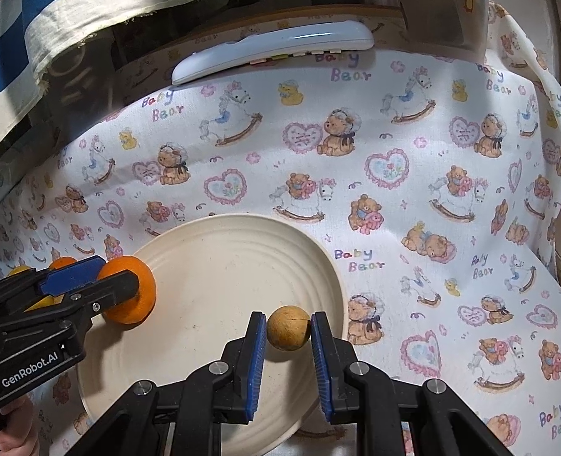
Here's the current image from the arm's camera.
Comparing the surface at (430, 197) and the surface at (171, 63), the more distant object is the surface at (171, 63).
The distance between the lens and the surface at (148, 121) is 16.4 cm.
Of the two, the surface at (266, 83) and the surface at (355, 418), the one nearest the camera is the surface at (355, 418).
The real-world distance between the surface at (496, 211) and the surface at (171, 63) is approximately 36.1 cm.
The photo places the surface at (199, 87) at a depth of 15.2 cm.
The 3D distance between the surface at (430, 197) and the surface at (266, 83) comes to 14.7 cm.
